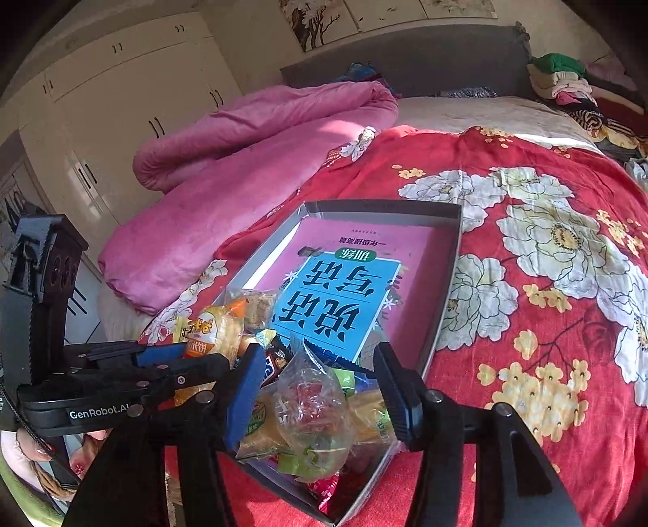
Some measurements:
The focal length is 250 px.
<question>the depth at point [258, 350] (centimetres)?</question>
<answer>It's about 11.2 centimetres away.</answer>
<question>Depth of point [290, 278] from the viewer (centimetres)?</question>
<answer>Its depth is about 29.0 centimetres.</answer>
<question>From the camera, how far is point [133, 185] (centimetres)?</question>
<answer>It's roughly 154.1 centimetres from the lens.</answer>
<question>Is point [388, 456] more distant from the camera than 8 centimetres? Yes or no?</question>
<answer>Yes</answer>
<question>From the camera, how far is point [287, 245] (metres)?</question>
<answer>0.338 metres.</answer>
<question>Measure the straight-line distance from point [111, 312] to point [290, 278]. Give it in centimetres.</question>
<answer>It comes to 58.4 centimetres.</answer>
